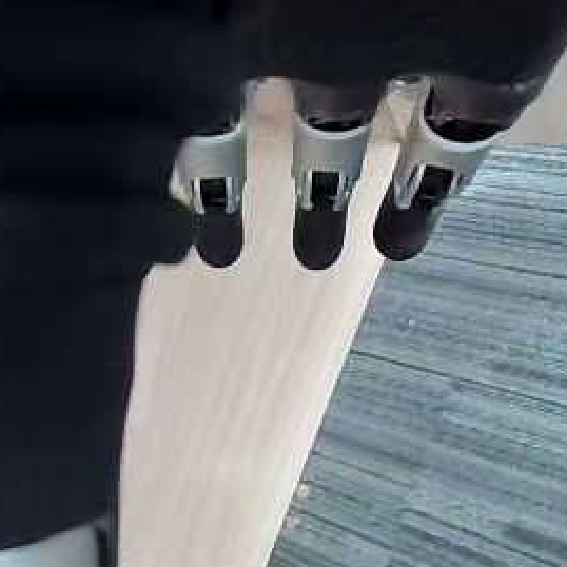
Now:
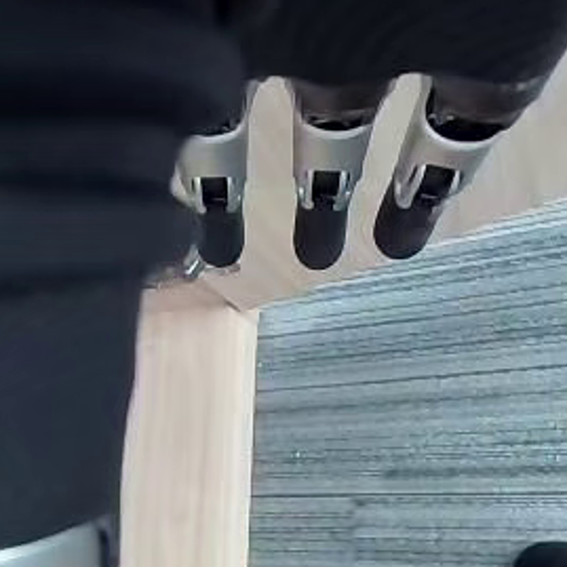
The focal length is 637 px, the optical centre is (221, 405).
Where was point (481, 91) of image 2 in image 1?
on the gripper
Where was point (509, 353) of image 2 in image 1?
out of view
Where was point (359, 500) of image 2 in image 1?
[458, 384]
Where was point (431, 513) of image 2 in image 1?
[528, 417]
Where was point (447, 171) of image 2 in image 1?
on the gripper
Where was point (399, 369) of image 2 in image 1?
[549, 265]
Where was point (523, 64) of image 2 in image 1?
on the gripper
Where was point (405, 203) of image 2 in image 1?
on the gripper
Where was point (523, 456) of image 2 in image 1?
out of view
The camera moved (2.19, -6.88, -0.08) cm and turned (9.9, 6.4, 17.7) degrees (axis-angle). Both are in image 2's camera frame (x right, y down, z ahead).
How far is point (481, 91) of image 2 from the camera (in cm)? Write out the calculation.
In image 1: it moves with the camera, so can't triangulate
Depth ~ 9.4 cm
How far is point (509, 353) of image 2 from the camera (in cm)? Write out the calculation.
In image 1: out of view, so can't triangulate
Depth ~ 63.1 cm
